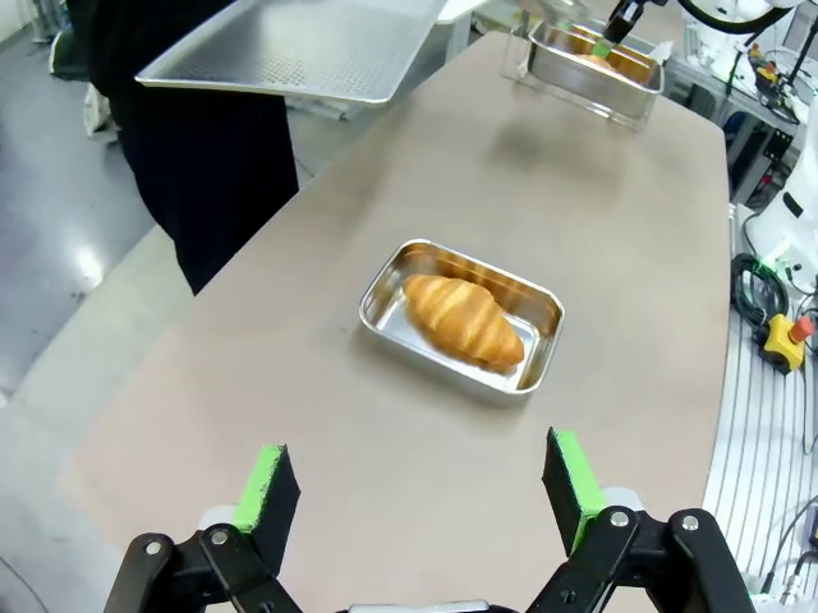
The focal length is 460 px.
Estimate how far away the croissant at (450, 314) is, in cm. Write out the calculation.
Actual span ≈ 12.8 cm
Opposite edges: (407, 297), (522, 343)
Span in pixels = √((522 - 407)² + (343 - 297)²) = 124 px
Distance = focal length × actual span / span in pixels = 460 × 12.8 / 124 = 47.5 cm
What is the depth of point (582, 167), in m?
0.672
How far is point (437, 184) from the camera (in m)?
0.618
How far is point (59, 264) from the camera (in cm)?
161.3
